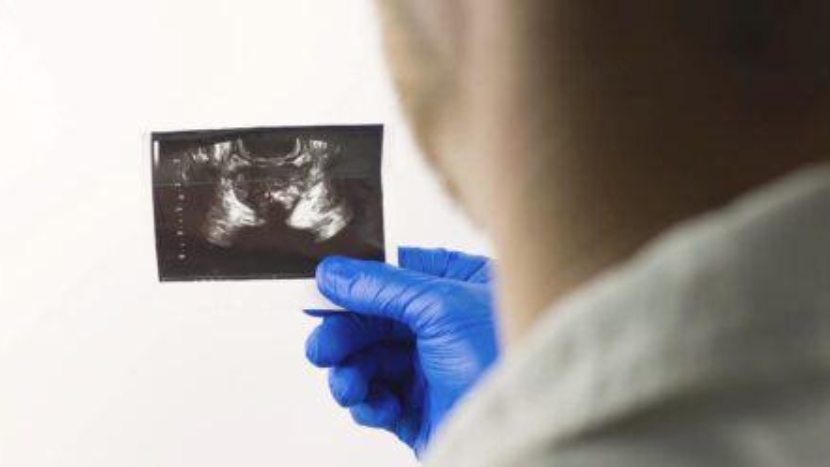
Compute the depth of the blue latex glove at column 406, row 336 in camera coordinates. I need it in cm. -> 80.0 cm
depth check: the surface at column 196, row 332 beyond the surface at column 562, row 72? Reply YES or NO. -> YES
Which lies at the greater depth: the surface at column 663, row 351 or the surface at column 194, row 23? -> the surface at column 194, row 23
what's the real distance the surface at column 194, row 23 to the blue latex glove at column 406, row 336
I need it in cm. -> 16.0 cm
